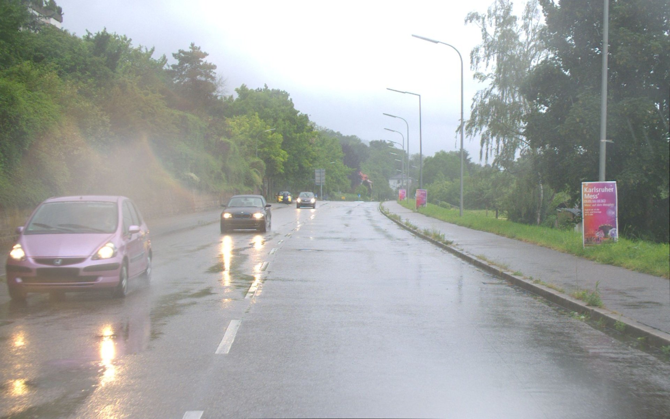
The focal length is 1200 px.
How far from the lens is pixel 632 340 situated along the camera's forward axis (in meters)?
13.5

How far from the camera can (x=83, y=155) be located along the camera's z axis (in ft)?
132

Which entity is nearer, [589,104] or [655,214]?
[589,104]

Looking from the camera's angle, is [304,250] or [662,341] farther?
[304,250]

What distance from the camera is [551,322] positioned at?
14.9 m

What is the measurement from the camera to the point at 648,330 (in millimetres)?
13133

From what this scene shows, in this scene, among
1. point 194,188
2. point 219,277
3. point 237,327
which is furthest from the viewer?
point 194,188

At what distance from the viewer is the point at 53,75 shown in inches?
1496

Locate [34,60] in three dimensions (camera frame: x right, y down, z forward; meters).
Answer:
(-11.20, -5.37, 44.84)

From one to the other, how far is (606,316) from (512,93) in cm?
6078

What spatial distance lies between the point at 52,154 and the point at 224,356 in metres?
27.5

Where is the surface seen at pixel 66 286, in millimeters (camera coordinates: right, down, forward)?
(-3865, 1174, 17353)

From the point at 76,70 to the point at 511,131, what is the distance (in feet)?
115

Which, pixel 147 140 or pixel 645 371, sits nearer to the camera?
pixel 645 371

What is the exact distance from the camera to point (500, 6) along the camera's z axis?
250 feet

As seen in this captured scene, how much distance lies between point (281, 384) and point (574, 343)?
4.26 meters

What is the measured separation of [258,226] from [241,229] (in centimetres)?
159

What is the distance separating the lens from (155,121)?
4600 cm

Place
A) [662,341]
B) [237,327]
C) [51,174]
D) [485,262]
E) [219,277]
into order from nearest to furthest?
[662,341] < [237,327] < [219,277] < [485,262] < [51,174]

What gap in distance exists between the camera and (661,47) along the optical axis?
40.0 meters

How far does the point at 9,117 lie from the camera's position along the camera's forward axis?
32.2 meters

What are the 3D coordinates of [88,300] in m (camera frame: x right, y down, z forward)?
(-3.57, 1.38, 17.47)

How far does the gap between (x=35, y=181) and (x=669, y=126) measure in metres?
21.3
